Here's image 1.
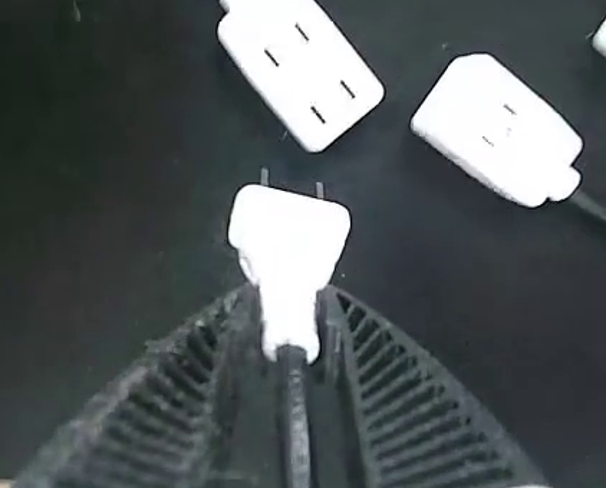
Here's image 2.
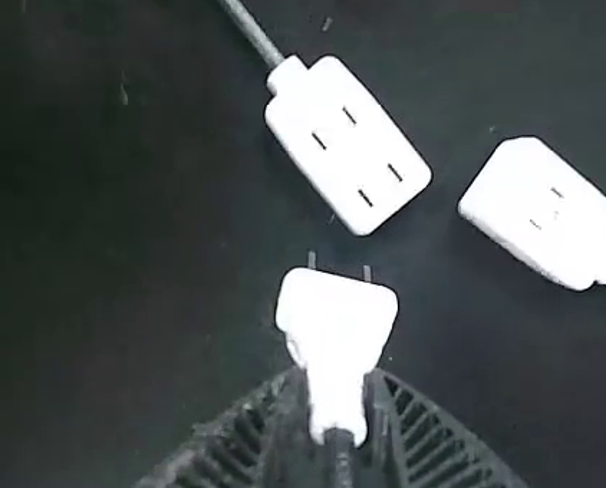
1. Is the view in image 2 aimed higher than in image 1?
yes
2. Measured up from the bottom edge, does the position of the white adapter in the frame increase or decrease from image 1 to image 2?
decrease
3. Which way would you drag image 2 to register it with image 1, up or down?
up
